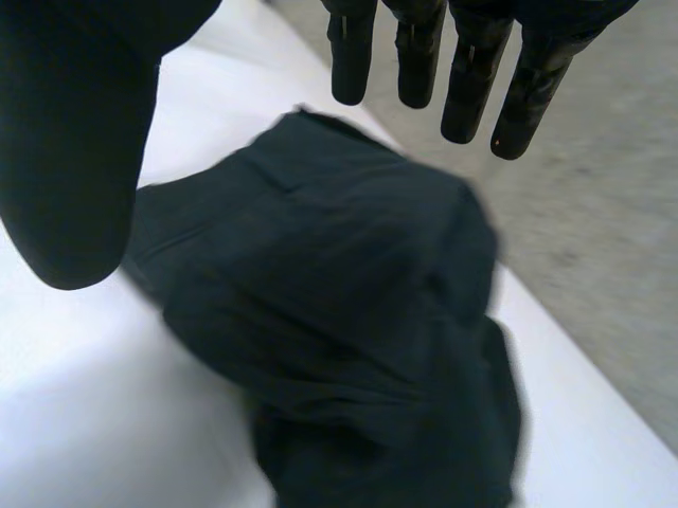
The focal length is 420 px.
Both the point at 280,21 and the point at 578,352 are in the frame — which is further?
the point at 280,21

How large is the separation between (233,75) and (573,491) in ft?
1.89

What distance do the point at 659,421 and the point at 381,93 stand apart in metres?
0.64

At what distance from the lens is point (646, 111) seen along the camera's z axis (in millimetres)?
517

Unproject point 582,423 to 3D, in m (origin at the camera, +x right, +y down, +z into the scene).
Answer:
(0.278, 0.195, 0.465)

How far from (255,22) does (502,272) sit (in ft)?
1.94

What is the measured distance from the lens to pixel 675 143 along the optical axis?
0.50 meters

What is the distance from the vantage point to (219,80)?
18.83 inches

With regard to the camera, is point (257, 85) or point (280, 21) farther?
point (280, 21)

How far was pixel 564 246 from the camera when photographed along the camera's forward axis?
590mm

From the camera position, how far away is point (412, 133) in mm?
718

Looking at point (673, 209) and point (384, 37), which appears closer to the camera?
point (673, 209)

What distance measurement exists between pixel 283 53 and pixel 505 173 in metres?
0.41

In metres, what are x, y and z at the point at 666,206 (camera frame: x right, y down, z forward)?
(0.412, -0.054, 0.514)

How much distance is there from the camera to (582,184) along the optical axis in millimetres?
568

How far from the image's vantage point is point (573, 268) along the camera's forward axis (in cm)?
58.6

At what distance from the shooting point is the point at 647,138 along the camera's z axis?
20.41 inches
